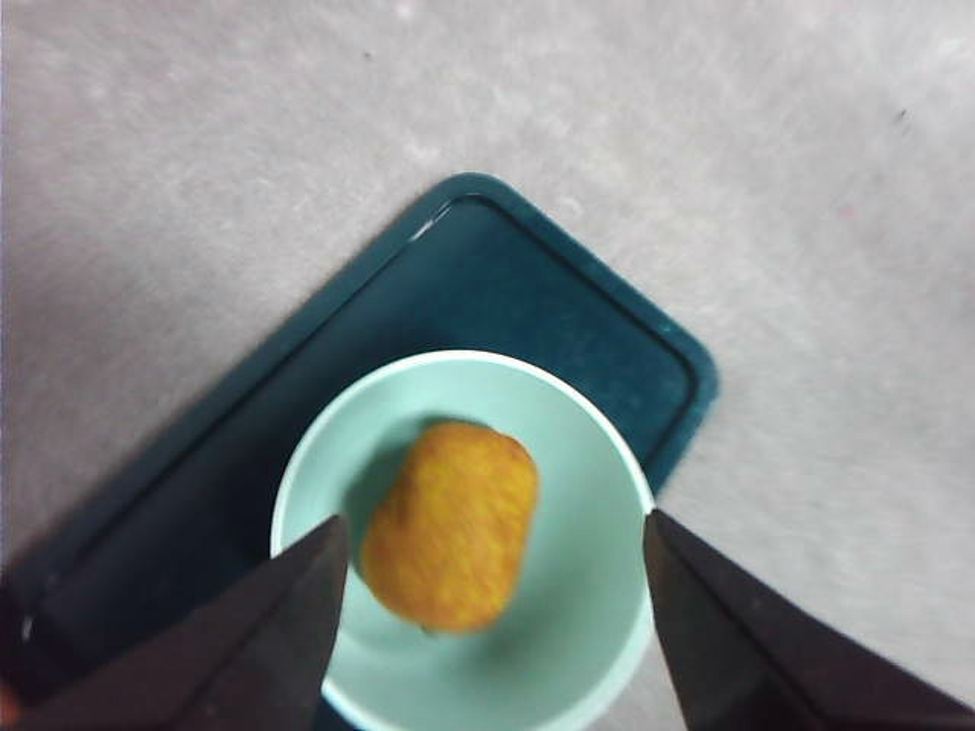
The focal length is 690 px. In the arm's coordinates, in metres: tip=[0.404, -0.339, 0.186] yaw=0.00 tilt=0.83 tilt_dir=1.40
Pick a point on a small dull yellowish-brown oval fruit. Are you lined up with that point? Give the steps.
Small dull yellowish-brown oval fruit: at (453, 526)
Going straight down, the gripper lands at: (439, 609)
Offset right in the picture ≈ 0.003 m
Offset up in the picture ≈ 0.024 m
Picture right, in the arm's axes = (cos(yaw), sin(yaw)) = (cos(0.00), sin(0.00)) = (1.000, 0.000)
Picture up, in the arm's axes = (-sin(yaw), cos(yaw)) = (0.000, 1.000)
Move = offset right × picture right + offset up × picture up = 0.003 × (1.000, 0.000) + 0.024 × (0.000, 1.000) = (0.003, 0.024) m
Goal = tip + move = (0.404, -0.339) + (0.003, 0.024) = (0.407, -0.315) m
Distance to move = √(0.003² + 0.024²) = 0.024 m
Lined up (within 0.02 m)? 0.024 ≥ 0.02, so no
